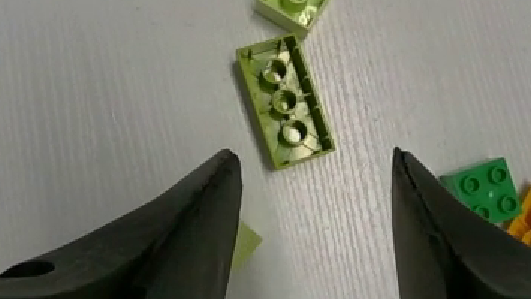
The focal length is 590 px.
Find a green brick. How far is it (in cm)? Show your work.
Pixel: (287, 109)
Endpoints: (264, 42), (304, 159)
Span in the image = √((304 - 264)² + (159 - 42)²) = 124 px
Actual span ≈ 6.4 cm
Depth = focal length · actual span / span in the image = 590 · 6.4 / 124 = 30.5 cm
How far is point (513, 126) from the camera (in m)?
0.336
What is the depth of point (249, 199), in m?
0.305
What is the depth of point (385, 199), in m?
0.317
